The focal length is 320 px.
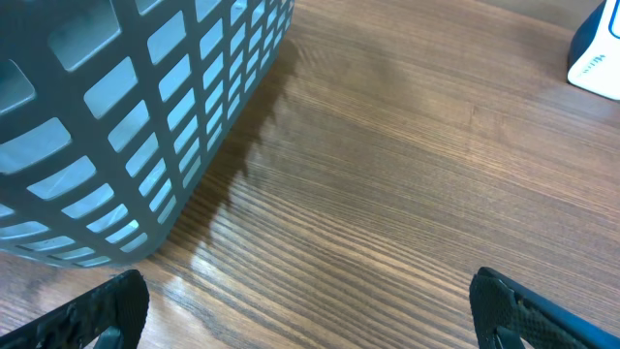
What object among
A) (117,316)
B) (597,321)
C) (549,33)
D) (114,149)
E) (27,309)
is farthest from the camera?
(549,33)

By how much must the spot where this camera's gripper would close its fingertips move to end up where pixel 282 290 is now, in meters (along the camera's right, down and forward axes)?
(-0.022, 0.057, 0.152)

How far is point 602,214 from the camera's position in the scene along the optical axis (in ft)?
1.06

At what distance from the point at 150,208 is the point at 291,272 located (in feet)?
0.39

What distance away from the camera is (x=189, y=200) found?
27.8cm

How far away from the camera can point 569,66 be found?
452 millimetres

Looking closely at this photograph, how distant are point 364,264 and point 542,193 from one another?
21.7cm

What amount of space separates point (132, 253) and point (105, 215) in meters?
0.06

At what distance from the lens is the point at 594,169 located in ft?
1.18

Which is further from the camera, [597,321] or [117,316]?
[597,321]

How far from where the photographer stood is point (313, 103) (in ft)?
1.19

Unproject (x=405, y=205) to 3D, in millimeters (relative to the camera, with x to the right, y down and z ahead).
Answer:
(91, 29, 303)

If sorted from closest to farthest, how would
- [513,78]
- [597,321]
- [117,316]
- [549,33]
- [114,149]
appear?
[117,316] < [114,149] < [597,321] < [513,78] < [549,33]

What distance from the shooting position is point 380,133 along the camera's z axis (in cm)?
35.0

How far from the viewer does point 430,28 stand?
481 mm

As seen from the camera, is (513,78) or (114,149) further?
(513,78)

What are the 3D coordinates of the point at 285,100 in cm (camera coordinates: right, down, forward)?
(-2.9, -8.5, 36.0)

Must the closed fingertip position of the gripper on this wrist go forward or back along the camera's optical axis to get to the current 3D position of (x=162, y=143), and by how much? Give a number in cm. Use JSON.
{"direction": "forward", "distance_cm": 7.6}

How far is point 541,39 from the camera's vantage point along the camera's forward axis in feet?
1.65

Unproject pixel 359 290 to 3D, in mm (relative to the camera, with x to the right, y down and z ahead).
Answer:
(40, 93, 254)

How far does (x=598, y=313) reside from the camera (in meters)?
0.27

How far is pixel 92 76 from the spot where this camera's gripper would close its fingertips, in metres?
0.10

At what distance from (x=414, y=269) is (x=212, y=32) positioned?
235 mm

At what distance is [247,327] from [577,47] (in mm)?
568

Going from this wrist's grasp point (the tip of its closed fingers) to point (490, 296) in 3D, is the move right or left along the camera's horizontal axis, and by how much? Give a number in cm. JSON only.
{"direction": "right", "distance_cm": 4.9}

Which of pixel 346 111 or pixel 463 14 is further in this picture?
pixel 463 14

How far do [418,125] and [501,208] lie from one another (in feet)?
0.41
